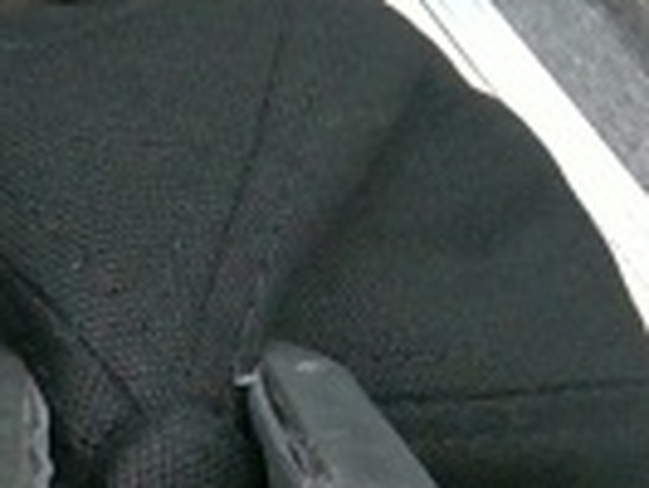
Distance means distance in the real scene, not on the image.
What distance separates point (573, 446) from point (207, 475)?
0.188 ft

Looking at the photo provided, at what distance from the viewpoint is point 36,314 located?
10.6 cm

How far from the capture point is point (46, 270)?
0.357 ft

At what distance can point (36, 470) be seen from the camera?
3.32 inches

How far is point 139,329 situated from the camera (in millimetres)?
107

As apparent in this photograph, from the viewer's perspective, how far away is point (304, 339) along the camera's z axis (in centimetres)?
12.5

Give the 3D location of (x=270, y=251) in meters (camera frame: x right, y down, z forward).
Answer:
(-0.006, 0.001, 0.120)

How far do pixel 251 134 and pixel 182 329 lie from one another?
0.104 feet

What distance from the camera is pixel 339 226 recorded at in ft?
0.446

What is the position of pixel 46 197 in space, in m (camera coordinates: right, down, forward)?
(-0.031, -0.005, 0.116)

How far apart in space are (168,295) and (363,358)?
0.094 feet

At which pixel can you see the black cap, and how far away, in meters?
(90,231), 0.113 meters

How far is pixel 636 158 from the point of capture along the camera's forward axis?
141.9 centimetres

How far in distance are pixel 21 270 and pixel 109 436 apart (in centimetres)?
2.2

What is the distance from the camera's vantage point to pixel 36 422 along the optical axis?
92 mm
